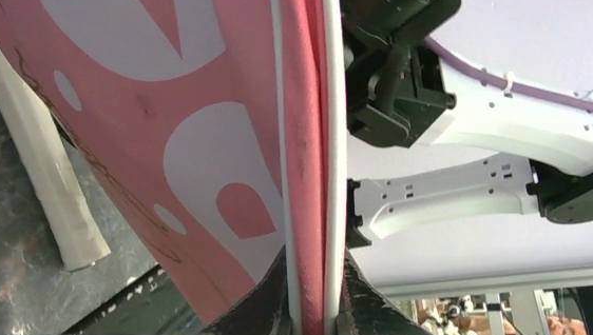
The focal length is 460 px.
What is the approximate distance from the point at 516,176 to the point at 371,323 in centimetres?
42.8

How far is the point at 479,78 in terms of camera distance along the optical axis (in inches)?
13.53

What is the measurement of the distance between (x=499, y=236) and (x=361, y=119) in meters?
0.618

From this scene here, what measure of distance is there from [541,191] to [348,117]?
24.3 cm

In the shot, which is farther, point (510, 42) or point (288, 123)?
point (510, 42)

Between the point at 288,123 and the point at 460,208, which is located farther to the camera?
the point at 460,208

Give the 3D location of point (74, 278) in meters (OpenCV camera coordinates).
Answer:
(-0.155, 0.078, 0.322)

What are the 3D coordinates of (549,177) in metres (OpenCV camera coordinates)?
(0.248, 0.010, 0.432)

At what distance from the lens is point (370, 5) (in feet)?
0.804

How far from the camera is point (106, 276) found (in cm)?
34.9

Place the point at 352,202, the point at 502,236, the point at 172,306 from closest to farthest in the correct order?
the point at 172,306
the point at 352,202
the point at 502,236

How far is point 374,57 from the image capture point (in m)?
0.284

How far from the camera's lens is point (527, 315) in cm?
95.8

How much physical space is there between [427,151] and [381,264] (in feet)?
0.793

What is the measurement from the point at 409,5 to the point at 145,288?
30.1cm

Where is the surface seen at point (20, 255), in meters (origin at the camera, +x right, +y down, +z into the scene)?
(-0.171, 0.055, 0.288)

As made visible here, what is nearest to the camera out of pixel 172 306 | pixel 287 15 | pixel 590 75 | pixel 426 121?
pixel 287 15

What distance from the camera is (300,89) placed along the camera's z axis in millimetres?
89

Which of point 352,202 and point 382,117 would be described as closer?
point 382,117

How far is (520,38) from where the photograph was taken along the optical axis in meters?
0.738

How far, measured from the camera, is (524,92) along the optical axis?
0.355 metres

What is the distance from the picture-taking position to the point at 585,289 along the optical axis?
89.9 cm

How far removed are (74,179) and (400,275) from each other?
0.694 metres
